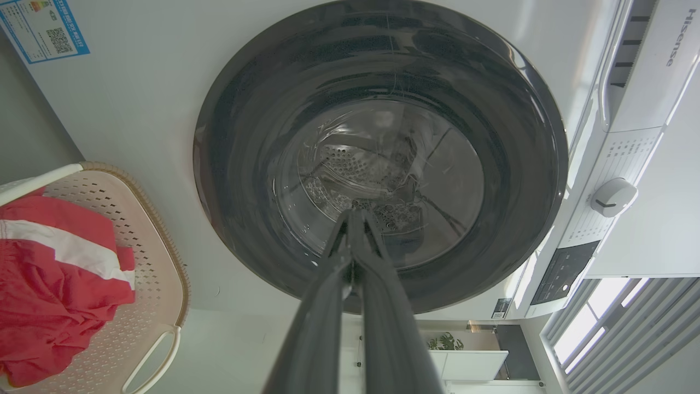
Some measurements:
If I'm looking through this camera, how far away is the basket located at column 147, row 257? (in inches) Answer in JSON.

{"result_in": 16.4}

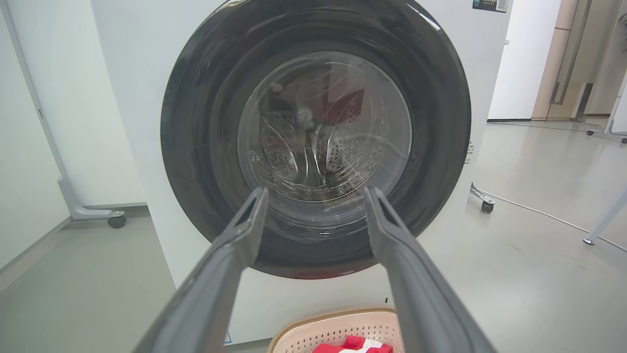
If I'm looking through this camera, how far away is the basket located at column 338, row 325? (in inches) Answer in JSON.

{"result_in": 19.5}

